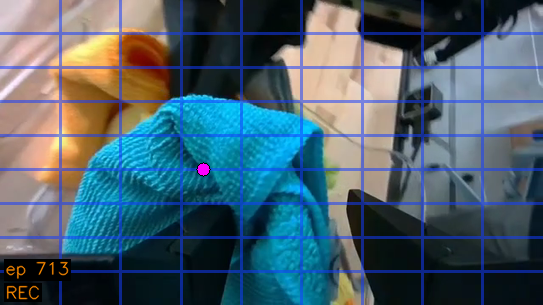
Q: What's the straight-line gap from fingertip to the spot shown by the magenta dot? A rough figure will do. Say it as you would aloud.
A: forty millimetres
